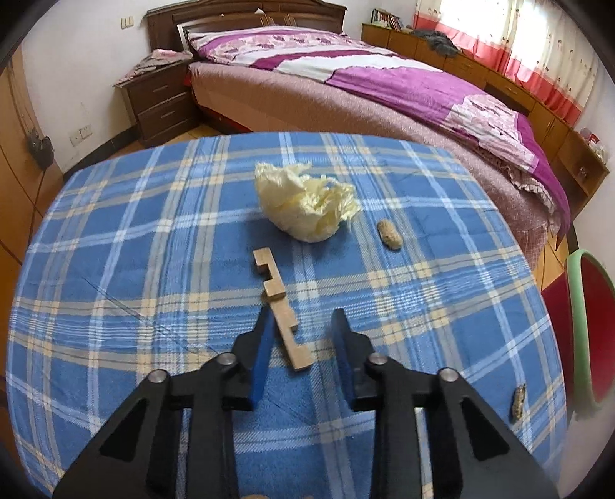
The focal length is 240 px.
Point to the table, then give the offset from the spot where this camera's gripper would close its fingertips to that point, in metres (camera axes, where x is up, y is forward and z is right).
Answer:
(115, 269), offset (0.023, 0.008, -0.145)

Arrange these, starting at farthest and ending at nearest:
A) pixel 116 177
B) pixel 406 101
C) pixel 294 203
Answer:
1. pixel 406 101
2. pixel 116 177
3. pixel 294 203

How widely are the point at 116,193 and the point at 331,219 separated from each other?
0.726ft

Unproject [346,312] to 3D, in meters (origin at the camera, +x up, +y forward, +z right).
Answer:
(-0.035, 0.138, 0.025)

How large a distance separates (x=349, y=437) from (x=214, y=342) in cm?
9.2

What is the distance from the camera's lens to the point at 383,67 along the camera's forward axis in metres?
0.865

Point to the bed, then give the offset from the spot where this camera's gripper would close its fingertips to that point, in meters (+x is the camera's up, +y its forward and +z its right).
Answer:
(384, 88), offset (0.562, 0.456, 0.256)

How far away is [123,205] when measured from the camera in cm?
17.5

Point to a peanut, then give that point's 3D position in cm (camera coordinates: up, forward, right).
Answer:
(389,235), at (1.4, 16.6, 6.2)

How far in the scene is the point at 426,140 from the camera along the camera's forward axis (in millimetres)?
523

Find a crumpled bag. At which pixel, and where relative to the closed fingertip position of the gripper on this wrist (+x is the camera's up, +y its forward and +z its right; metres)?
(308,204), offset (0.064, 0.003, 0.002)

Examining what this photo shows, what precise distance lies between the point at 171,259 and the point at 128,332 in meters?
0.061

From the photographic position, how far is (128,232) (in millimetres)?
158

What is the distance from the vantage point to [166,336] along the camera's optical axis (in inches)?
4.66

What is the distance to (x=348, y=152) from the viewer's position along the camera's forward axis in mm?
235

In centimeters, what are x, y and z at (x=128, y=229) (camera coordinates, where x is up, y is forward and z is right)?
(2.1, 15.9, -15.0)

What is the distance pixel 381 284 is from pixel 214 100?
1.346 m

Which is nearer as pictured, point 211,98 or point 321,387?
point 321,387

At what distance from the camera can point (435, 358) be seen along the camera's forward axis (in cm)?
12.2

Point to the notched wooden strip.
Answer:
[280,307]

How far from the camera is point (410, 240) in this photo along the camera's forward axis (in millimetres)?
173

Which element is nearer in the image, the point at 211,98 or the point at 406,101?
the point at 406,101
